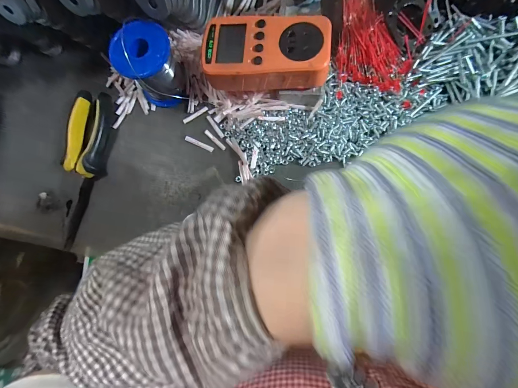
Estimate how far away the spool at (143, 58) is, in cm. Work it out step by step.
Edge pixels: (117, 30), (185, 99)
Physical size ≈ 10.7 cm
Size in the image = √((185 − 117)² + (99 − 30)²) = 97 px
Focal length ≈ 240 px
Depth = focal length × physical size ÷ size in the image = 240 × 10.7 ÷ 97 = 26.5 cm
